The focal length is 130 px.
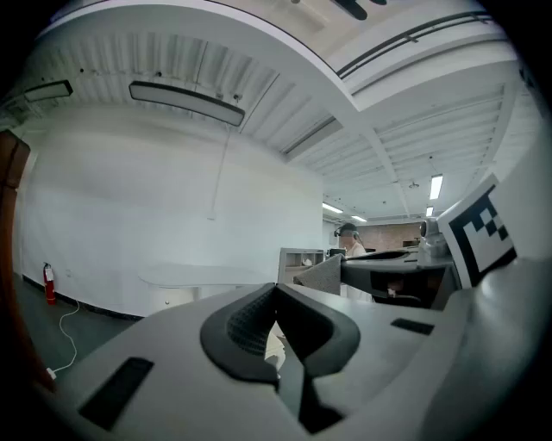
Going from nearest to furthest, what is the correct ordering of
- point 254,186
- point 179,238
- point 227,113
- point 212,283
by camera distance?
point 212,283
point 227,113
point 179,238
point 254,186

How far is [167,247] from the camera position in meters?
1.194

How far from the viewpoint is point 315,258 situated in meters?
2.345

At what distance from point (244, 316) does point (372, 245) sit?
7.628 metres

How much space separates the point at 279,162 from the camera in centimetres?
227.0

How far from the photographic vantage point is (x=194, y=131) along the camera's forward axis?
1444 mm

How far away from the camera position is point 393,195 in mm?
3291

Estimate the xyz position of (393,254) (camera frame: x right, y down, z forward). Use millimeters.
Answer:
(144, 43, 126)

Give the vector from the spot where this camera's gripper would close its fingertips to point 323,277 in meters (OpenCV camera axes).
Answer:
(0.046, 0.013, 0.026)

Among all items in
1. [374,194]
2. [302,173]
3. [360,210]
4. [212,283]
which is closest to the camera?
[212,283]

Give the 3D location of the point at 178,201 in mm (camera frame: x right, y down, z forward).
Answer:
(-1134, -218, 1312)

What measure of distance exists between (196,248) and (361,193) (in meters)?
4.454

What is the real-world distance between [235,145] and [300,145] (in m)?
1.096

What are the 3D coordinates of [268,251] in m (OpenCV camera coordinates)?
(-0.115, 0.473, 1.931)

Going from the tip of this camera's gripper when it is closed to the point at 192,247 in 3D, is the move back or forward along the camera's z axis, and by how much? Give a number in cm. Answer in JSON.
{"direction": "forward", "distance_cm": 124.6}

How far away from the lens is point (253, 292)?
92mm

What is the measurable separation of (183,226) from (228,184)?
786 mm

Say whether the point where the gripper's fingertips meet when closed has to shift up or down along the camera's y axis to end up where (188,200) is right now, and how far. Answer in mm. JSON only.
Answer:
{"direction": "up", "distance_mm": 286}

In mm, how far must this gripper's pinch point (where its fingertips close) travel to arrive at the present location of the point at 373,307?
71

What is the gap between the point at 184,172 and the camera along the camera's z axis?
1.361m

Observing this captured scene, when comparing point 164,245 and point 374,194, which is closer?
point 164,245

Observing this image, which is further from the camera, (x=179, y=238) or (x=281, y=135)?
(x=281, y=135)

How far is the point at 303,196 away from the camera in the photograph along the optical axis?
252.0 cm

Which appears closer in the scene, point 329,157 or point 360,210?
point 329,157

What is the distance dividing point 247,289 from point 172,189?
67.80 inches

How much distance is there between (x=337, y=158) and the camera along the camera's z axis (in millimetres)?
2381

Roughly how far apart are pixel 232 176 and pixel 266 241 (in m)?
1.074
